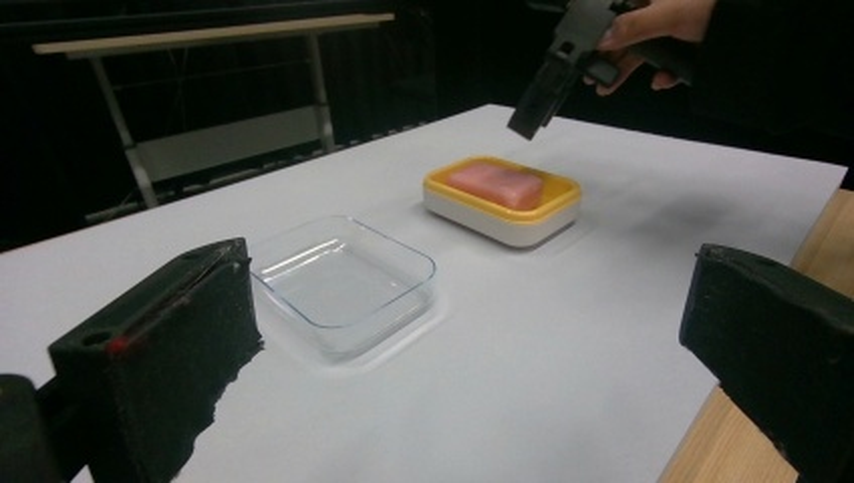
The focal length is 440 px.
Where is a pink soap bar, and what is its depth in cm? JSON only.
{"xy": [508, 186], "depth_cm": 37.8}
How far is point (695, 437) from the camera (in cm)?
20.9
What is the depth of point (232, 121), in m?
1.879
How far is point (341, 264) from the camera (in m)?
0.358
